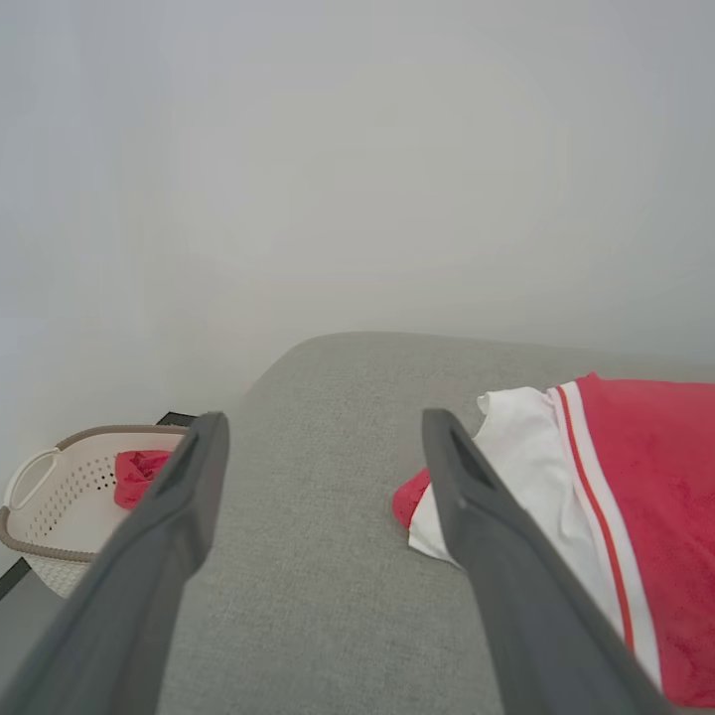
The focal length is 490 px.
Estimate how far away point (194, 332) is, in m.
0.879
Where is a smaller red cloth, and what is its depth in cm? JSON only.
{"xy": [138, 465], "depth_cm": 73.4}
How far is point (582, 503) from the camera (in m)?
0.250
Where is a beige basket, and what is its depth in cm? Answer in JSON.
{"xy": [59, 519], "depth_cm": 73.0}
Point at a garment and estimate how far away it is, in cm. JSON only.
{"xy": [694, 488], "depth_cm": 24.1}
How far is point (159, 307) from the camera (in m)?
0.871
